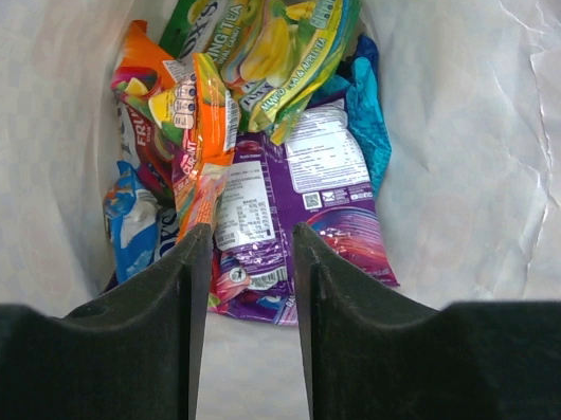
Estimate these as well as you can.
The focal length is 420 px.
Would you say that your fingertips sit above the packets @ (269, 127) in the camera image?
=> no
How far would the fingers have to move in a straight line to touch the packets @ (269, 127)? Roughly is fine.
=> 0.14 m
